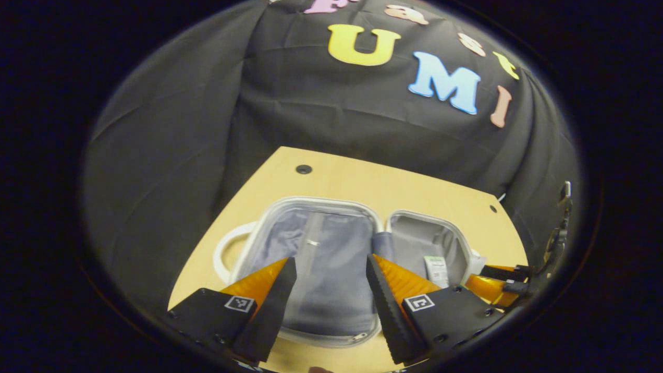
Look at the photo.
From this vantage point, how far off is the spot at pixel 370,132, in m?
0.789
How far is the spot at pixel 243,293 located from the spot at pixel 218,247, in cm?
23.6
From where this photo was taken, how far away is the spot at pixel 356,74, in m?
0.611
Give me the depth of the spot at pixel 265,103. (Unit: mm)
805
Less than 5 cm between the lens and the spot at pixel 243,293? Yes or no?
No.
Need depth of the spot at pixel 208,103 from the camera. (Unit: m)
0.568
